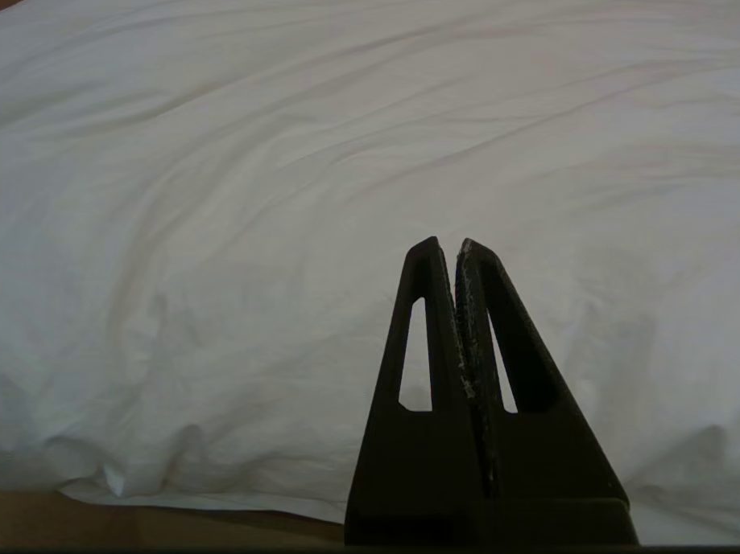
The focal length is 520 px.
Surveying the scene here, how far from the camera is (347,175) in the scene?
0.376m

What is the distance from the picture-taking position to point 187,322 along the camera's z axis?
346mm

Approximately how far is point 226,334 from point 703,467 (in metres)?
0.289

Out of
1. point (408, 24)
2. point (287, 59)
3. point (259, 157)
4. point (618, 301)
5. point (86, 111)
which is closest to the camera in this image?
point (618, 301)

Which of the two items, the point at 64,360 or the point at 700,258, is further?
the point at 64,360

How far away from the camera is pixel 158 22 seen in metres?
0.561

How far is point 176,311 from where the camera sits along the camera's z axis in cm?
35.0

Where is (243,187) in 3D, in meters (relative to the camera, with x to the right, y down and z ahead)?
(-0.091, -0.065, 0.388)

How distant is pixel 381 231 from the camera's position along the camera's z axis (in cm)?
33.9

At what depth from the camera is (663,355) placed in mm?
281

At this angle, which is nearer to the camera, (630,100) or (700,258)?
(700,258)

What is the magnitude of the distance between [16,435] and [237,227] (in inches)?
7.80

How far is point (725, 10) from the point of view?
624 mm

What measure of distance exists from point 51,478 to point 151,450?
88 mm

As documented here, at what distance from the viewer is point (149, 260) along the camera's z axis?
36.9 cm

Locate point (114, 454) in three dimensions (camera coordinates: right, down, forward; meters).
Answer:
(-0.167, 0.117, 0.357)

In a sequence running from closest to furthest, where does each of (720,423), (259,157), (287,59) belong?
1. (720,423)
2. (259,157)
3. (287,59)

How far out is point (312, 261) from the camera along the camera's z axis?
337 mm

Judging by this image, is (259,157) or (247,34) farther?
(247,34)

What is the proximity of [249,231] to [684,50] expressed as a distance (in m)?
0.505

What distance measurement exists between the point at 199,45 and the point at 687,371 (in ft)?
1.712

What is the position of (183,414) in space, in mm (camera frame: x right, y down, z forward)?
(-117, 87, 339)

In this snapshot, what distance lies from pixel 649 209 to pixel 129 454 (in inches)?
14.95
